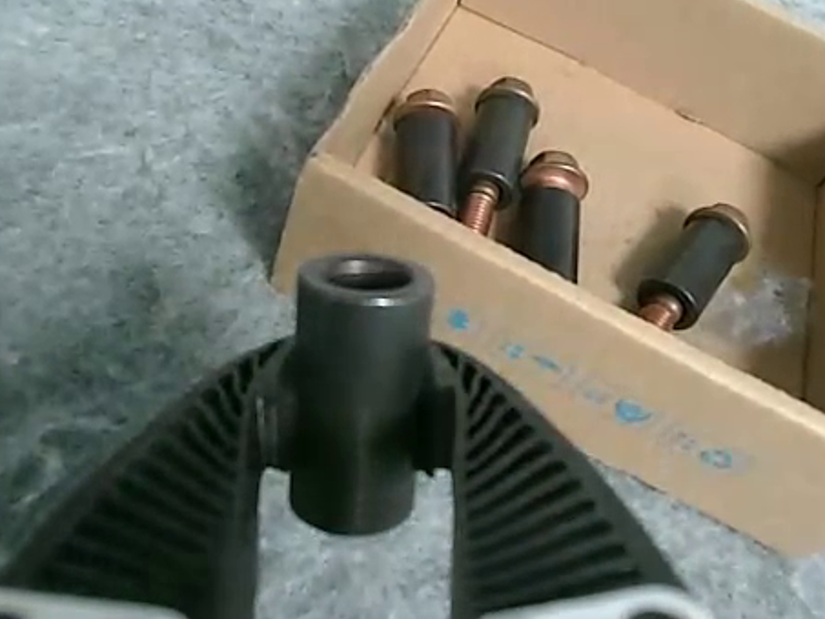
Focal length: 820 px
How long is the sleeve, measured along its longest visible side? roughly 3.9 centimetres
I'd like to know the width of the sleeve. roughly 1.9 centimetres
Which of these is closer to the viewer: the box or the sleeve? the sleeve
